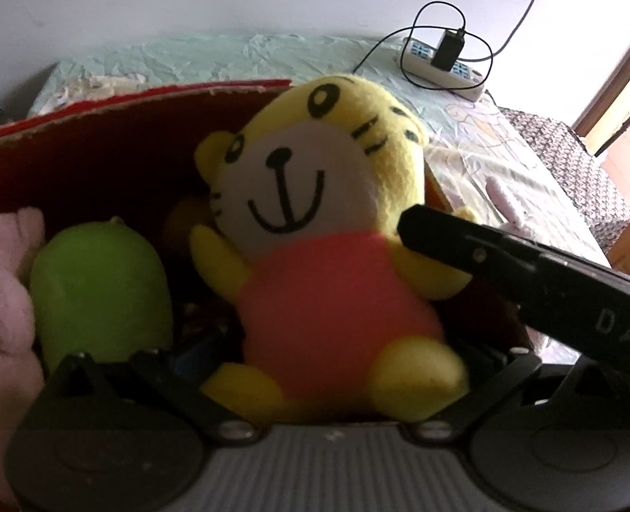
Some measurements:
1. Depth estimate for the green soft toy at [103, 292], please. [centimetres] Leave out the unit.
12.5
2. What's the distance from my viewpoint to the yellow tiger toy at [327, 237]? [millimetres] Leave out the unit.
131
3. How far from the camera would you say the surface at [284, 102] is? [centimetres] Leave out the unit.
14.5
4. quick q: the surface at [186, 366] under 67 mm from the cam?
no
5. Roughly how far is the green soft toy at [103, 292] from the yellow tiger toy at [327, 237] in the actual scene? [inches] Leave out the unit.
3.9
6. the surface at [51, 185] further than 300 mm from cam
no
